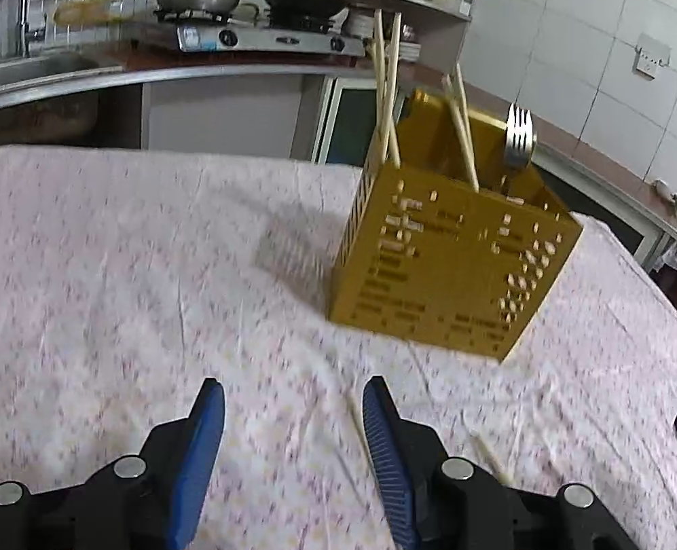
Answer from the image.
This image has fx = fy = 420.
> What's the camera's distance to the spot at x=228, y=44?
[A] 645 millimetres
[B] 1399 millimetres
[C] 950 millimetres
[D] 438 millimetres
C
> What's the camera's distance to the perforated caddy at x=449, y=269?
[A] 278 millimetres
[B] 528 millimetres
A
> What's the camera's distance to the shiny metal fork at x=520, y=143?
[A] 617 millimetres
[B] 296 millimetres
B
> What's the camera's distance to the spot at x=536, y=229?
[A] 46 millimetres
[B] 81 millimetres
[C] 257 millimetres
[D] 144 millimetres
C
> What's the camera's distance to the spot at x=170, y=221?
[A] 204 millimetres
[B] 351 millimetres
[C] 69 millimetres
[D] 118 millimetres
B
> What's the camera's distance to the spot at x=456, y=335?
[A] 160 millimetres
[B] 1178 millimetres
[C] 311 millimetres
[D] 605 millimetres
C
